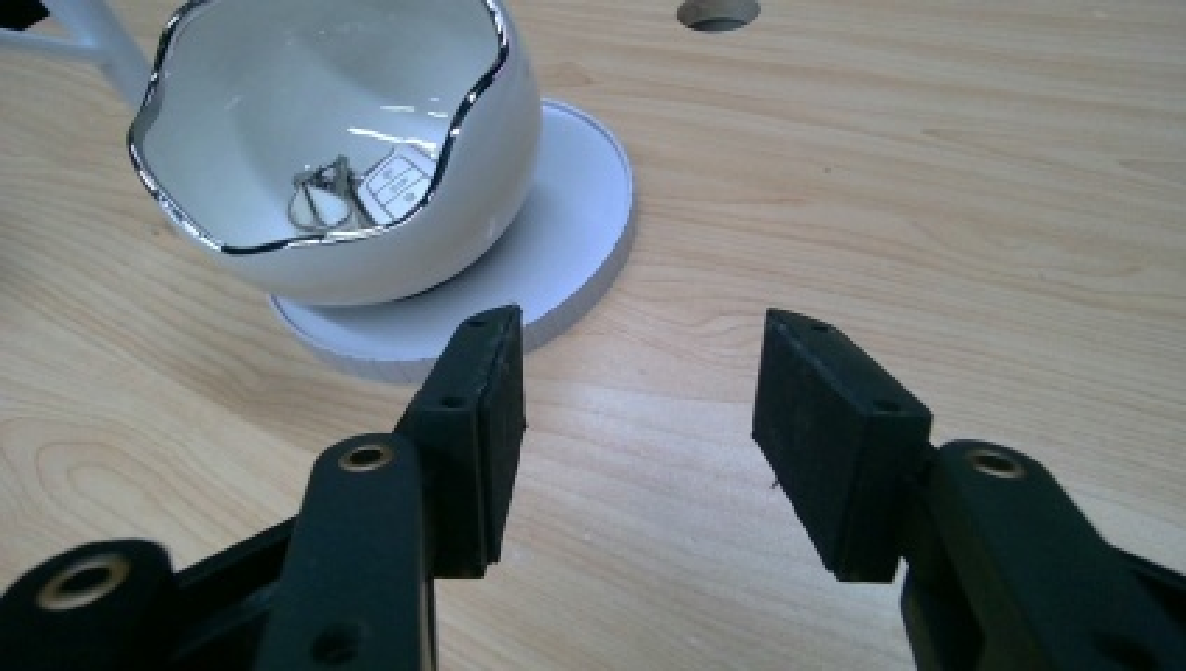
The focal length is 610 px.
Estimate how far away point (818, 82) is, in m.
0.311
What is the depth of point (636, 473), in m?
0.201
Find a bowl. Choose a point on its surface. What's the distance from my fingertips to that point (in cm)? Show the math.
Where the fingertips would meet: pixel (640, 370), depth ~ 11.2 cm
Bowl: pixel (334, 130), depth ~ 26.2 cm
Forward = object depth - fingertip depth = 26.2 - 11.2 = 15.0 cm
Right of the fingertips ~ -12.0 cm
Down from the fingertips ~ -9.5 cm
Total distance = sqrt(forward**2 + right**2 + down**2) = sqrt(15.0**2 + (-12.0)**2 + (-9.5)**2) = 21.4 cm
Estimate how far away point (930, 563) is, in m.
0.070
